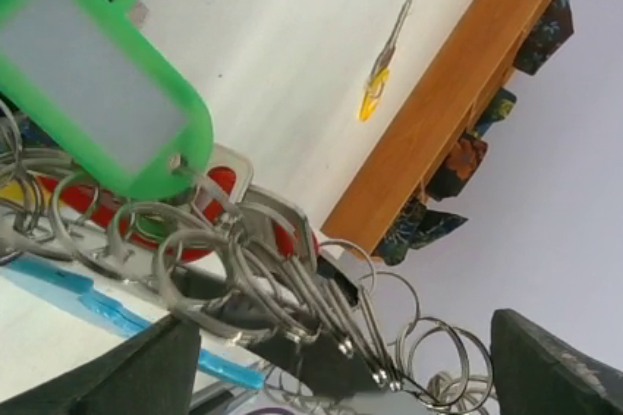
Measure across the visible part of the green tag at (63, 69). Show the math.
True span ~ 2.3 cm
Opposite edges: (25, 112), (119, 9)
Span in pixels = sqrt((119 - 25)**2 + (112 - 9)**2) = 139 px
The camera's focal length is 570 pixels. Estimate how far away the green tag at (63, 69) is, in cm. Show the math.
Depth = focal length * true span / span in pixels = 570 * 2.3 / 139 = 9.4 cm
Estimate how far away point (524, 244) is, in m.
0.746
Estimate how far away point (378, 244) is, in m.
0.516
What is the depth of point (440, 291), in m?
0.757
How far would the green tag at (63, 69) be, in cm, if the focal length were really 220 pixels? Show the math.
Depth = focal length * true span / span in pixels = 220 * 2.3 / 139 = 3.6 cm
